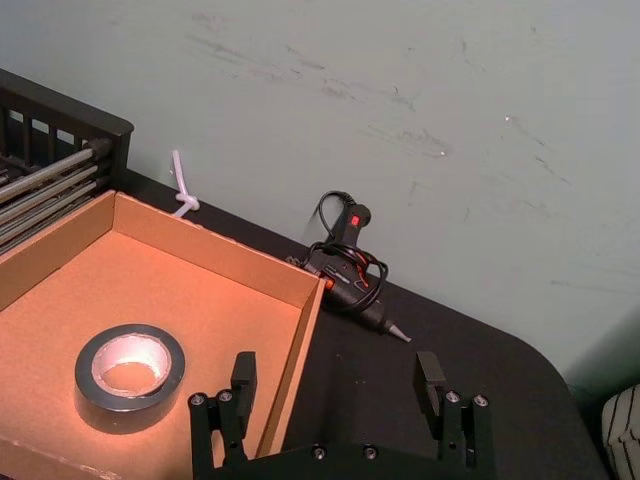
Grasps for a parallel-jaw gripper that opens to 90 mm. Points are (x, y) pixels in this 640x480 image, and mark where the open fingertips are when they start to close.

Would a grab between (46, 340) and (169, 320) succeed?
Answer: No

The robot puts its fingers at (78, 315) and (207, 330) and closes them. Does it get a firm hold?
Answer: No

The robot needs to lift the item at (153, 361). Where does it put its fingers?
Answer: [[53, 383], [198, 384]]

